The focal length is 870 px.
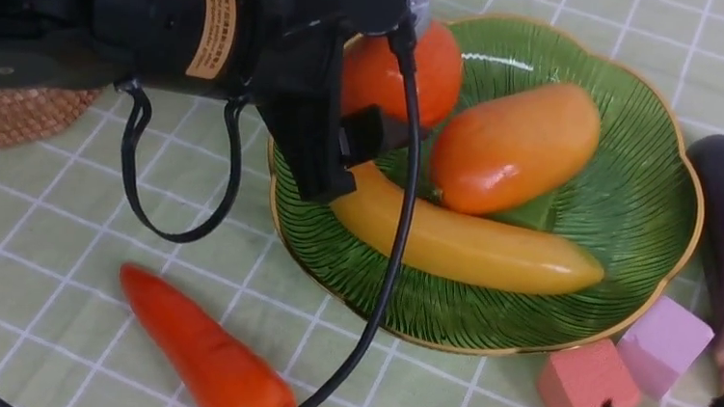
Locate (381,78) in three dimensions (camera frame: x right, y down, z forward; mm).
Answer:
(9, -62, 445)

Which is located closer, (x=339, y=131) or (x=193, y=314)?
(x=339, y=131)

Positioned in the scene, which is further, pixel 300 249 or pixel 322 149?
pixel 300 249

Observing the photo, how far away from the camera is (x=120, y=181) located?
0.56 metres

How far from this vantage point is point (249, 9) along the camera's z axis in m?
0.35

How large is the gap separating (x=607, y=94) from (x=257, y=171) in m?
0.23

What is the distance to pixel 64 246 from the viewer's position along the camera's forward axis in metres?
0.53

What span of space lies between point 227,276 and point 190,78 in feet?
0.67

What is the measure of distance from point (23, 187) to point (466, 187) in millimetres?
282

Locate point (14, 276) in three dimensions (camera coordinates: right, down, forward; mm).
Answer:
(-209, 44, 518)

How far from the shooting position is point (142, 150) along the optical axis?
1.893 feet

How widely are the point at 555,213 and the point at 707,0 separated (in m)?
0.24

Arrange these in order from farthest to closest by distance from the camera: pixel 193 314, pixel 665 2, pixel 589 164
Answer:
1. pixel 665 2
2. pixel 589 164
3. pixel 193 314

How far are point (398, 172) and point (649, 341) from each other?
6.94 inches

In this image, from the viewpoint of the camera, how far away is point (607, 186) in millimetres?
566

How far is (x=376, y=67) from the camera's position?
445mm

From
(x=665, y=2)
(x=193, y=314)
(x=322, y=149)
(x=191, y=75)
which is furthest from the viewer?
(x=665, y=2)

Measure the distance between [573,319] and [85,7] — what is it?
32.0 centimetres

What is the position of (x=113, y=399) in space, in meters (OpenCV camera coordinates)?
(-0.137, 0.108, 0.472)

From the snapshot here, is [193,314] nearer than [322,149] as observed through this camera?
No

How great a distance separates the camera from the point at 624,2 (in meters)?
0.68

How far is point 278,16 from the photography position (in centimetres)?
35.5

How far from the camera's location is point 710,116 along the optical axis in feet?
2.01
